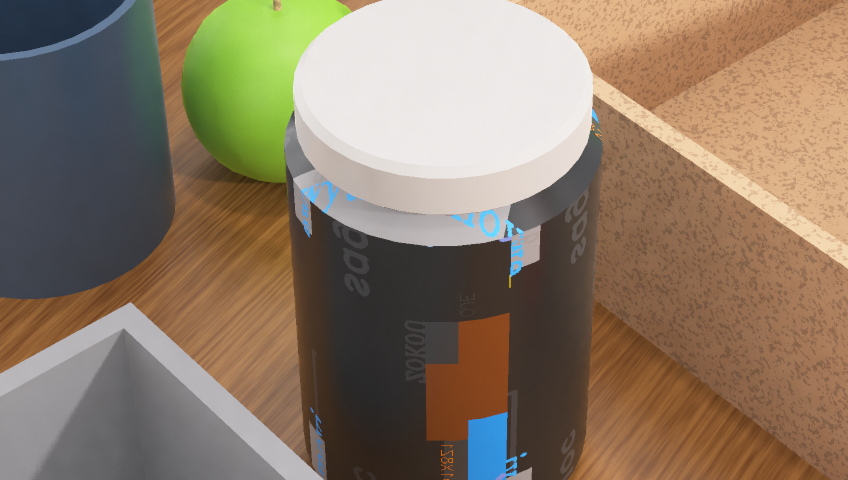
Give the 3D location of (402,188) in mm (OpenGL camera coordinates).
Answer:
(-5, 12, -497)

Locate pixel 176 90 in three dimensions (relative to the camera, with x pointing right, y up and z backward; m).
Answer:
(-0.083, 0.050, -0.723)

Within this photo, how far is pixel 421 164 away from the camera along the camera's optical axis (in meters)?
0.494

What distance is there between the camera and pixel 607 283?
637 mm

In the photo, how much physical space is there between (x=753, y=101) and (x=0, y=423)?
297 millimetres

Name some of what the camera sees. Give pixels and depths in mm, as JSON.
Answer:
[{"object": "jar", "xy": [443, 242], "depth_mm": 503}]

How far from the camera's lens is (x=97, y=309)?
2.117 feet

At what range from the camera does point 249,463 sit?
51.0cm

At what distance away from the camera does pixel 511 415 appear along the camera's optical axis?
1.796 feet

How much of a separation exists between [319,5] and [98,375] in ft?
0.562

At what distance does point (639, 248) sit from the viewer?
0.615 meters

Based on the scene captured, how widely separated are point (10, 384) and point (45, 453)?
0.089 feet

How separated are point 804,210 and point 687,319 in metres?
0.079

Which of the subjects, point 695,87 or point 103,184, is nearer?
point 103,184

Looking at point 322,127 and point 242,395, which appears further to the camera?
point 242,395

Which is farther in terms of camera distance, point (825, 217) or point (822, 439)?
point (825, 217)

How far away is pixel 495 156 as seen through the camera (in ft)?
1.628

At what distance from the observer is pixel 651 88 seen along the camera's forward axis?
0.702 metres
